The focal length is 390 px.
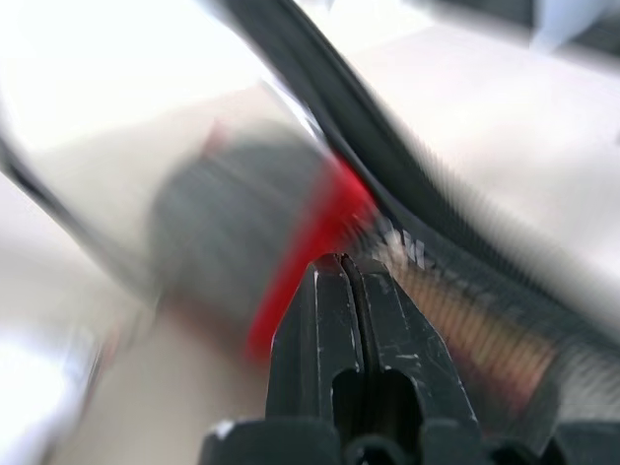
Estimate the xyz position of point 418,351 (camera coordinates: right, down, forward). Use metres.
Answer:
(0.018, 0.019, 0.063)

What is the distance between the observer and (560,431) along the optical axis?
51 mm

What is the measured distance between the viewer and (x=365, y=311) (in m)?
0.069

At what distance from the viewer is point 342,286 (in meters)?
0.074

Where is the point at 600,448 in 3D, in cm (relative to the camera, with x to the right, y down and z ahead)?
(3.8, 2.8, 5.0)

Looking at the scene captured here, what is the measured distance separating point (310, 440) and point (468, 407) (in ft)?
0.085

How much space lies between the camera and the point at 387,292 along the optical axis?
73mm

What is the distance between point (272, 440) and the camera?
4.9 centimetres

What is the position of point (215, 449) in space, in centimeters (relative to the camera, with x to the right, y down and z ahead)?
(-1.2, 2.8, 4.9)

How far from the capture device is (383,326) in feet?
0.217

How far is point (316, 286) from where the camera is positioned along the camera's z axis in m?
0.074

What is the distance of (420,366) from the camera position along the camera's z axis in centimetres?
6.0

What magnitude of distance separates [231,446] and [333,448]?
1.3cm

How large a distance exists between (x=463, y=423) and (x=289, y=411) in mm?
26

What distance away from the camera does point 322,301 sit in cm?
7.0
